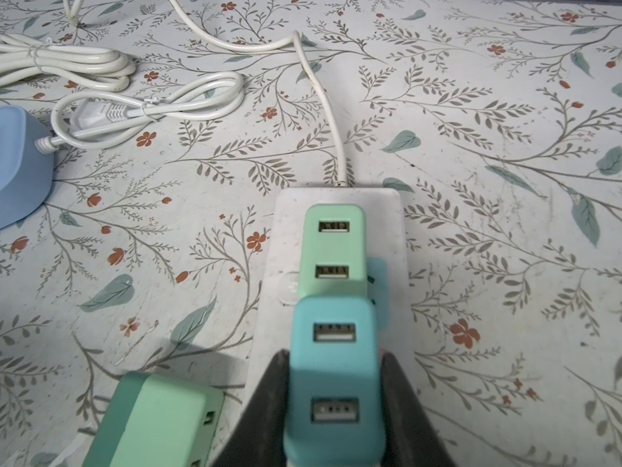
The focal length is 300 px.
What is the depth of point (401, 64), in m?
0.28
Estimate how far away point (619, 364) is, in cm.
15.6
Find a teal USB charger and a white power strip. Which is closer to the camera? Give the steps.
Teal USB charger: pixel (335, 415), depth ≈ 7.8 cm
White power strip: pixel (379, 202), depth ≈ 17.7 cm
Depths: 7.8 < 17.7
Answer: teal USB charger
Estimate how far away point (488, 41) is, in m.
0.29
